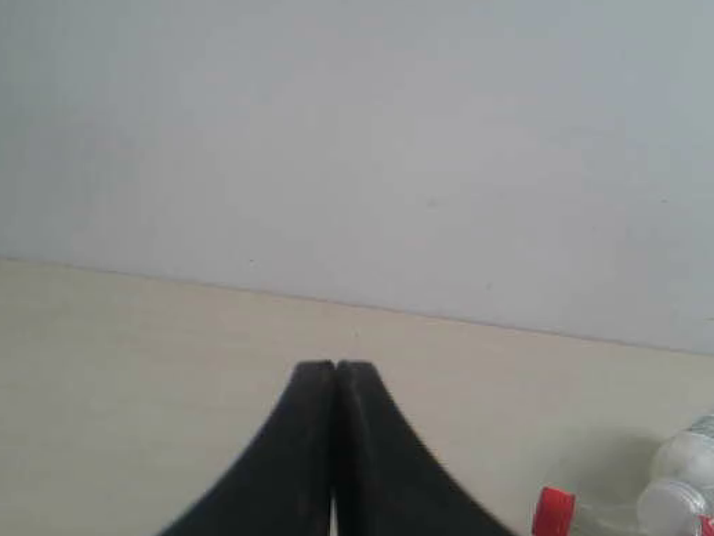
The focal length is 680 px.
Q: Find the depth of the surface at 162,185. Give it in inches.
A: I'd estimate 26.5in.
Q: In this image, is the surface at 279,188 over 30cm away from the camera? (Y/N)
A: Y.
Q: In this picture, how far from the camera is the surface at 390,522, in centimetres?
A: About 7.1cm from the camera.
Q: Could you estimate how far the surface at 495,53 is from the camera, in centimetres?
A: It's 62.0cm away.
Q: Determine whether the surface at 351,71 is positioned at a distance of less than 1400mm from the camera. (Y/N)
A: Y.
